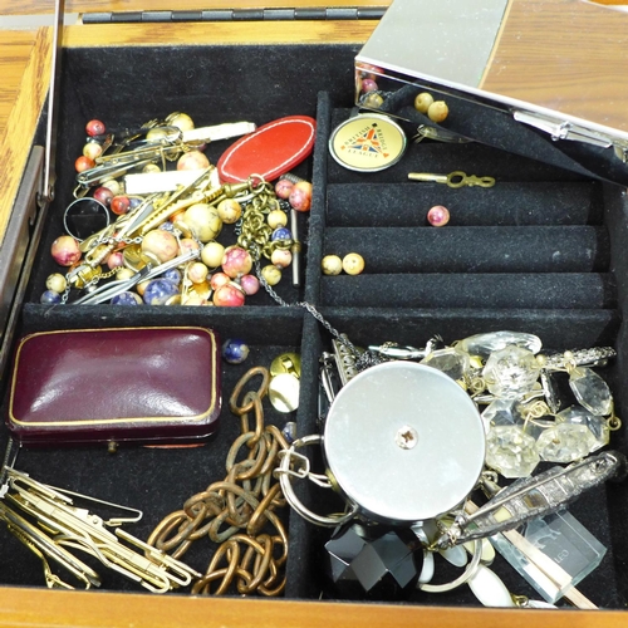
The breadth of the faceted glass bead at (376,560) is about 1.2 inches.
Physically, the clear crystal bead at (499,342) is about 1.2 inches in length.
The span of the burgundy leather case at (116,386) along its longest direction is 3.0 inches.
